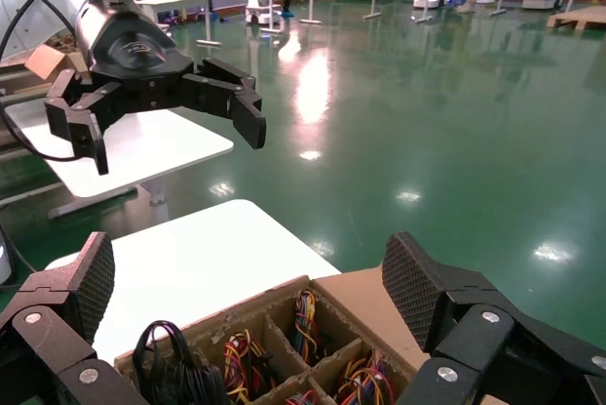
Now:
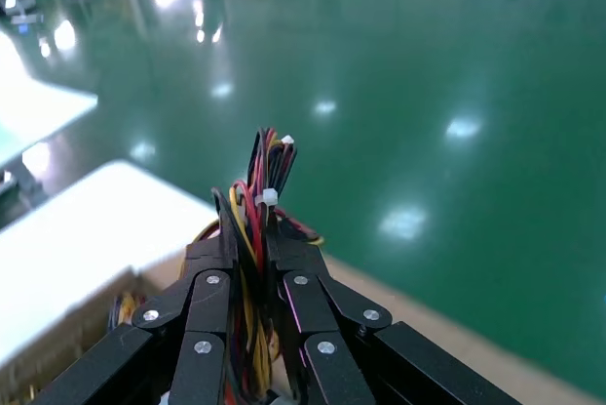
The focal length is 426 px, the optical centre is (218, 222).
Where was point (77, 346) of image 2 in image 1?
[264, 313]
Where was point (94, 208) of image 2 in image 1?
[223, 229]
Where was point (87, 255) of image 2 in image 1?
[214, 264]
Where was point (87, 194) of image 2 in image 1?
[217, 217]
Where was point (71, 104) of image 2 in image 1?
[207, 141]
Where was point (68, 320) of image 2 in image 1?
[262, 294]
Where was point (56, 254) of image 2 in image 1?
[189, 257]
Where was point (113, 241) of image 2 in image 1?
[237, 259]
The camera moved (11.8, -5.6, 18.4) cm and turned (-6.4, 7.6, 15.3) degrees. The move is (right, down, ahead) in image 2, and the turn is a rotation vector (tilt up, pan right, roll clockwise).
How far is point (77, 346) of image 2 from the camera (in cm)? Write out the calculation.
Same point in image 1: (264, 313)
Lens distortion: small
Corrected for the turn = (264, 313) rotated by (6.4, -7.6, -15.3) degrees = (223, 257)
Shift in x = 223 − 77 = 146 px
Pixels from centre = 223 − 218 = 5 px
Depth = (focal length × move right − pixels from centre × move ahead) / shift = (426 × 11.8 − 5 × 18.4) / 146 = (5026.8 − 92) / 146 = 4934.8 / 146 = 33.8 cm
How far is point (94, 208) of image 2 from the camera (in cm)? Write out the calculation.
Same point in image 1: (223, 229)
Lens distortion: small
Corrected for the turn = (223, 229) rotated by (6.4, -7.6, -15.3) degrees = (162, 188)
Shift in x = 162 − 94 = 68 px
Pixels from centre = 162 − 218 = -56 px
Depth = (focal length × move right − pixels from centre × move ahead) / shift = (426 × 11.8 − (-56) × 18.4) / 68 = (5026.8 − (-1030.4)) / 68 = 6057.2 / 68 = 89.1 cm
